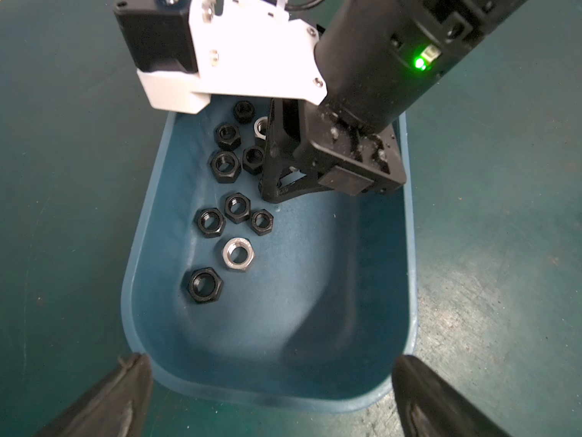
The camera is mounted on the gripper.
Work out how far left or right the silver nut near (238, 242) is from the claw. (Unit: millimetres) left by 26
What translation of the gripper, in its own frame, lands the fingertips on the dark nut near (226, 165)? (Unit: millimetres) left by 41, up by 27, forward by 165
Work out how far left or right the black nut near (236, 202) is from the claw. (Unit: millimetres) left by 30
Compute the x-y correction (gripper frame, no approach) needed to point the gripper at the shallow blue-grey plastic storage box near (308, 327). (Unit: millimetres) right by 27, down by 65
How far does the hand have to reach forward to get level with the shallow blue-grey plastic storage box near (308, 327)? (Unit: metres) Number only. 0.078
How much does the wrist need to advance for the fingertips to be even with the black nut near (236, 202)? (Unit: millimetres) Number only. 141
